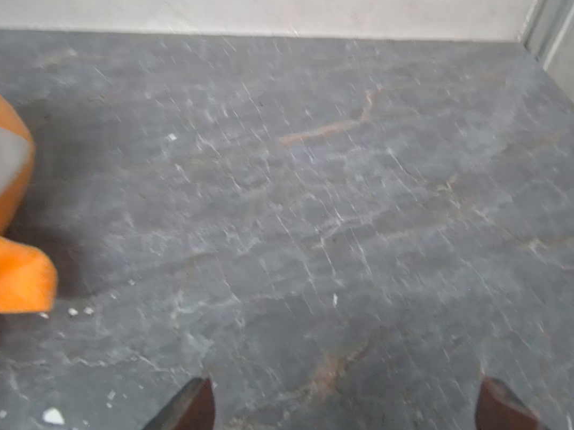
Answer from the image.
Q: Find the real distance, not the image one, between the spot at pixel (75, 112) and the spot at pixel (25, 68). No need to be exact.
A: 9 cm
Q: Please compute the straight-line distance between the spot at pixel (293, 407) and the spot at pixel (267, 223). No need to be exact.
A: 10 cm
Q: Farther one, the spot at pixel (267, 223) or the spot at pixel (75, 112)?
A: the spot at pixel (75, 112)
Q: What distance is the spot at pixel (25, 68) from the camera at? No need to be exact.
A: 35 cm
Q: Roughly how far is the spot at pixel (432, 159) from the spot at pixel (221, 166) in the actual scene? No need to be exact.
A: 16 cm
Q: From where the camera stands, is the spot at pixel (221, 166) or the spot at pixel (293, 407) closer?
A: the spot at pixel (293, 407)
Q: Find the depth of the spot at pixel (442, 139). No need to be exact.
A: 28 cm
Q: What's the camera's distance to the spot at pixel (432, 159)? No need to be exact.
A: 27 cm
